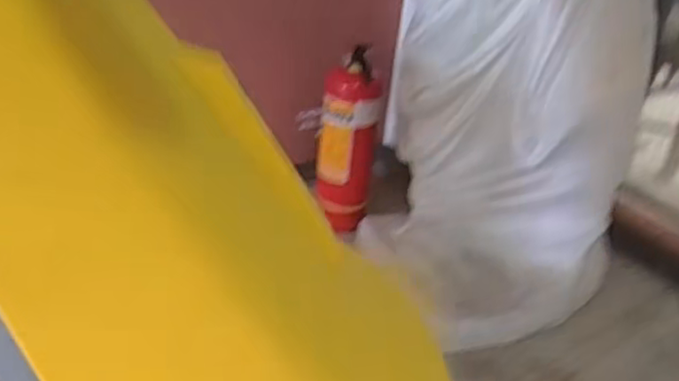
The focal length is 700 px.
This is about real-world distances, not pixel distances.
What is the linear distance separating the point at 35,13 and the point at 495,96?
40.52 inches

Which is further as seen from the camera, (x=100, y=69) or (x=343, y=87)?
(x=343, y=87)

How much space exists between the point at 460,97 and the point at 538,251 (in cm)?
31.9

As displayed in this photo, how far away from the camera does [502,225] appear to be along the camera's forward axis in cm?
129.0

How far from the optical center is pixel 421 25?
3.987 feet

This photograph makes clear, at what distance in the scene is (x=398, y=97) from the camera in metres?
1.756

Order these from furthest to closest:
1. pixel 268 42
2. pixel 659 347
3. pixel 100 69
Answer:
1. pixel 268 42
2. pixel 659 347
3. pixel 100 69

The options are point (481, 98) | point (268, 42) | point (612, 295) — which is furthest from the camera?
point (268, 42)

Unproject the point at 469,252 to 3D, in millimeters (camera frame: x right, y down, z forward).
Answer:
(248, 118, 1334)

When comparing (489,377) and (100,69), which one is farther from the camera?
(489,377)

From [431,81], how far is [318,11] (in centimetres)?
51.3

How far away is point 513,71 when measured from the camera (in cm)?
117.3

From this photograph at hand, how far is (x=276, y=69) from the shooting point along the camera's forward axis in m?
1.768

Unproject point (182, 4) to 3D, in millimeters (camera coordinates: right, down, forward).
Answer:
(-420, -496, 1864)

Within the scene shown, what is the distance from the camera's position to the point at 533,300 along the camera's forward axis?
1.298m

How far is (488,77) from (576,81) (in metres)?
0.146

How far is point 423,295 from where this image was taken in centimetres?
140.3

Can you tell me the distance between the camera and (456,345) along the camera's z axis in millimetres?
1325

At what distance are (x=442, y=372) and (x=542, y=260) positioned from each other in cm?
93.6

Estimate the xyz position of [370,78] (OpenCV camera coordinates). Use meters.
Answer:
(0.063, -0.232, 1.447)

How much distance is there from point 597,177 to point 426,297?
0.403 meters

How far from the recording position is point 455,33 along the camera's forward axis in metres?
1.185

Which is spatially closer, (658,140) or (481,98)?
(481,98)
